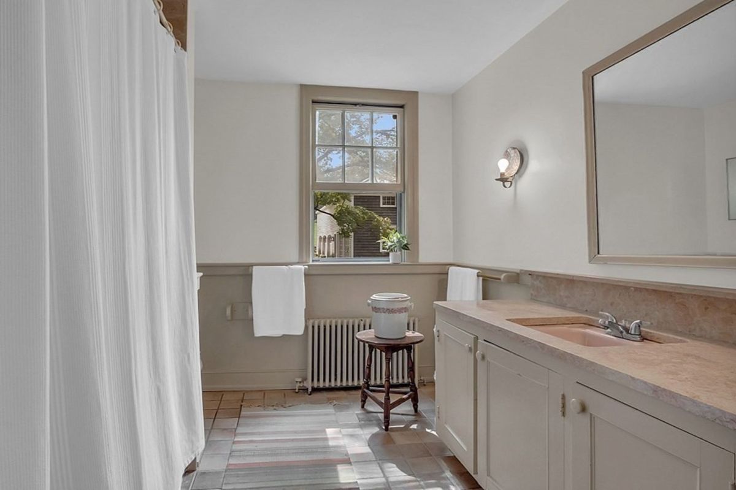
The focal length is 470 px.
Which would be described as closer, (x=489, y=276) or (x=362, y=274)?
(x=489, y=276)

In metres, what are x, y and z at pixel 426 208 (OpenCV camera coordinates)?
(0.50, -0.31, 4.02)

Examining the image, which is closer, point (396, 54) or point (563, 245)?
point (563, 245)

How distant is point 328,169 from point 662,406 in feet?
10.3

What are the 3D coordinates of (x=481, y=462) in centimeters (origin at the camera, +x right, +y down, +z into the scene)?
(51, 98, 212)

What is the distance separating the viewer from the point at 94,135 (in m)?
1.13

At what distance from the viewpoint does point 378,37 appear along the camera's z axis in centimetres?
293

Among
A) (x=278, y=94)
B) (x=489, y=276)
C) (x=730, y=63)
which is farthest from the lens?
(x=278, y=94)

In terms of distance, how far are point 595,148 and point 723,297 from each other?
2.92 feet

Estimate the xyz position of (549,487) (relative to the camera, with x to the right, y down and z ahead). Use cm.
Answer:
(61, 82, 160)

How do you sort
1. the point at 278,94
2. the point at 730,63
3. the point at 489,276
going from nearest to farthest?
1. the point at 730,63
2. the point at 489,276
3. the point at 278,94

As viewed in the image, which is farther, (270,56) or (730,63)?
(270,56)

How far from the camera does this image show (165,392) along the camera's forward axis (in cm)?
162

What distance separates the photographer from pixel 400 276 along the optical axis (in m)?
3.95

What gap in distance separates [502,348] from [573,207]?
91cm

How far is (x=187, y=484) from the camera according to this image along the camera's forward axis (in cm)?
228

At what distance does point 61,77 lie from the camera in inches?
36.2

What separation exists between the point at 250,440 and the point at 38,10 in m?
2.57

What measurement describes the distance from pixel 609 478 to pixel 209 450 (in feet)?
7.01

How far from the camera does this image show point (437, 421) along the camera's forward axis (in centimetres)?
271

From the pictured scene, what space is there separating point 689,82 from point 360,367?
112 inches

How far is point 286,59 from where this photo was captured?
3.29 meters

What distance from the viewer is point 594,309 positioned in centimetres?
228
